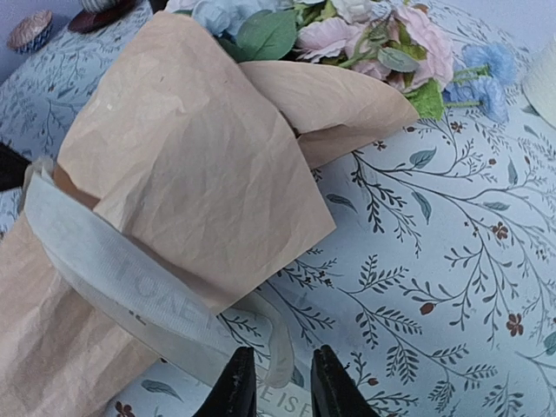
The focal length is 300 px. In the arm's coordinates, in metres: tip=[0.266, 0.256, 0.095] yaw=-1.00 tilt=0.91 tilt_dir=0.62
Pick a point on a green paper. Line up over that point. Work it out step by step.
Green paper: at (426, 99)
Spot straight below the gripper: (292, 352)
Gap right in the picture: about 0.106 m
Gap up in the picture: about 0.155 m
Picture right, in the arm's axes = (cos(yaw), sin(yaw)) = (cos(-1.00), sin(-1.00)) = (0.540, -0.841)
Picture up, in the arm's axes = (-sin(yaw), cos(yaw)) = (0.841, 0.540)
Move = gap right * picture right + gap up * picture up = 0.106 * (0.540, -0.841) + 0.155 * (0.841, 0.540) = (0.188, -0.005) m
New position = tip + move = (0.266, 0.256) + (0.188, -0.005) = (0.454, 0.251) m
Length of the move = sqrt(0.188^2 + (-0.005)^2) = 0.188 m
Lined up already (within 0.02 m)? 0.188 >= 0.02, so no
